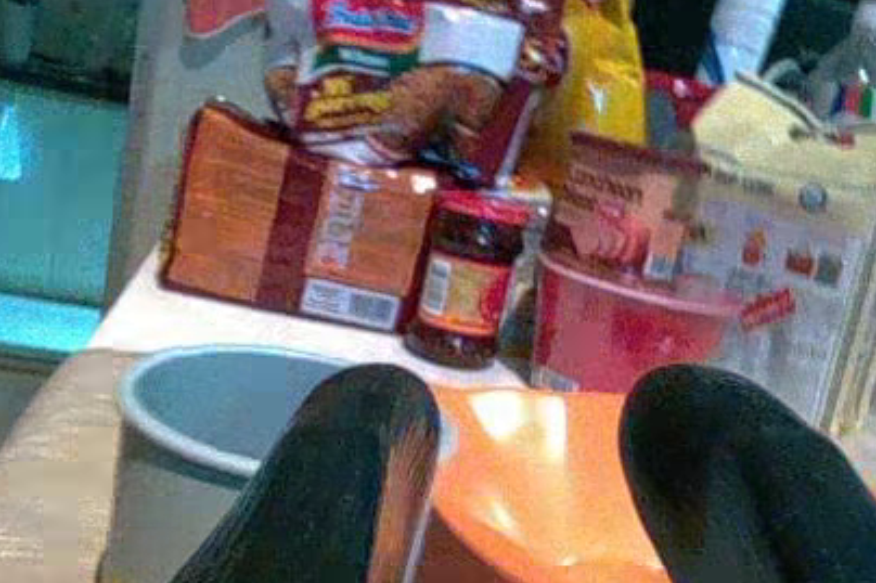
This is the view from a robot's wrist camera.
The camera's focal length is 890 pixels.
Would you say the jar at x=475, y=230 is wider than 0.025 m? Yes or no? yes
What is the maximum extent of the jar at x=475, y=230? Use meters. No need to be exact. 0.11 m
